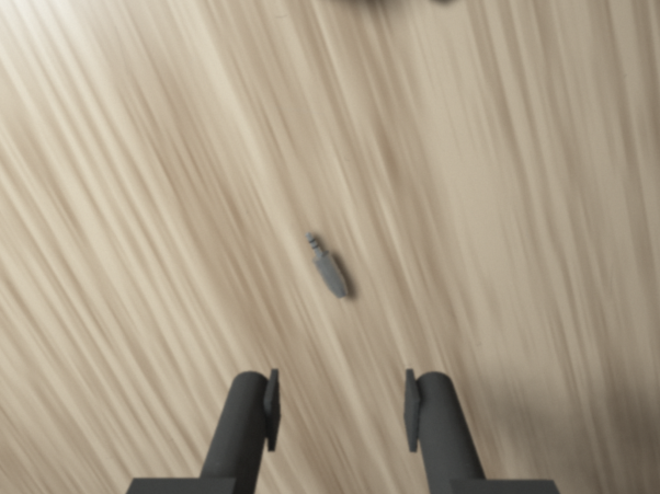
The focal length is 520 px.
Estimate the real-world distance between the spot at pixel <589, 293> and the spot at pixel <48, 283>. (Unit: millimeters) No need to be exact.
289
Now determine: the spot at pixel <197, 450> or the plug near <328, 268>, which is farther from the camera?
spot at pixel <197, 450>
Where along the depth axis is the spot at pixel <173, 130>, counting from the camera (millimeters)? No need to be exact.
249
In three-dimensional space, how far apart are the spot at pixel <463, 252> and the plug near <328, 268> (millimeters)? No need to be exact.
71
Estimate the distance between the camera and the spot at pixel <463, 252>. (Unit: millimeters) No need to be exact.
268
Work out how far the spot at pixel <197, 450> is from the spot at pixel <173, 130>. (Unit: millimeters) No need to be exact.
189
